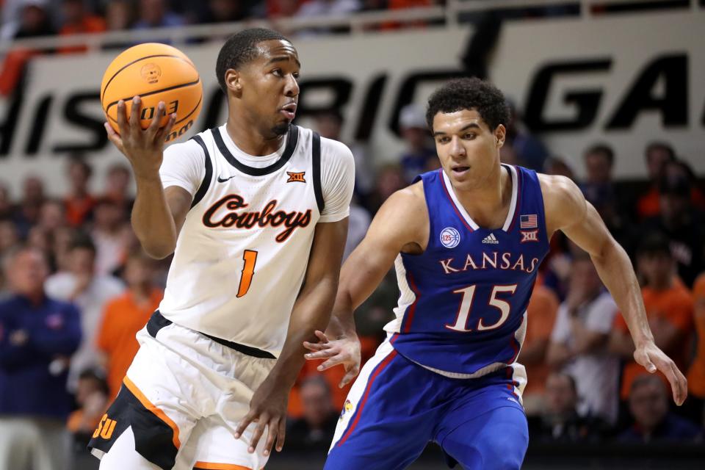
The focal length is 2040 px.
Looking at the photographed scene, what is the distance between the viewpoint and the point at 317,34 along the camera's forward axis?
2411 centimetres

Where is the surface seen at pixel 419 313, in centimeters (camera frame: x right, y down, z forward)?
(34, 40, 1024)

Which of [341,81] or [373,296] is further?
[341,81]

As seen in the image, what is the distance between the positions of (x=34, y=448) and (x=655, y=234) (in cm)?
517

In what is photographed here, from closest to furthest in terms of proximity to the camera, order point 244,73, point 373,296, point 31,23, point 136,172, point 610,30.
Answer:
point 136,172 → point 244,73 → point 373,296 → point 610,30 → point 31,23

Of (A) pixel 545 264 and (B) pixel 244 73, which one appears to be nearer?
(B) pixel 244 73

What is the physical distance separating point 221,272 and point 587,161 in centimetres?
1023

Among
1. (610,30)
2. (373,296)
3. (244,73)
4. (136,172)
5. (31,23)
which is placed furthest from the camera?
(31,23)

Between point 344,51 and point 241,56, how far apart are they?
14762 millimetres

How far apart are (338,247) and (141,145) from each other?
1.86 metres

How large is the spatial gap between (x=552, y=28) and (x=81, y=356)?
6255 millimetres

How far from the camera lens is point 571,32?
71.0ft

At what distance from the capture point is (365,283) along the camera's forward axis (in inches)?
376

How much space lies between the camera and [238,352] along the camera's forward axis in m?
8.87

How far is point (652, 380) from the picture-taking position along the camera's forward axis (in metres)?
14.7

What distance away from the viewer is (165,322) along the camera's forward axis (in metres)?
8.98

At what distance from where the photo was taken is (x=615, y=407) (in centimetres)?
1580

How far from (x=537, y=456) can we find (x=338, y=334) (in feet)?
20.6

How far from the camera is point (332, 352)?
8719 millimetres

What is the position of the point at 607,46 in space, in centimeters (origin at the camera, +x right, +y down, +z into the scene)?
(267, -197, 2136)

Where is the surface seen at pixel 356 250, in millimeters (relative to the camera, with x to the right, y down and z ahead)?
(19, 72, 9742)

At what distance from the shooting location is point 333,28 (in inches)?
964
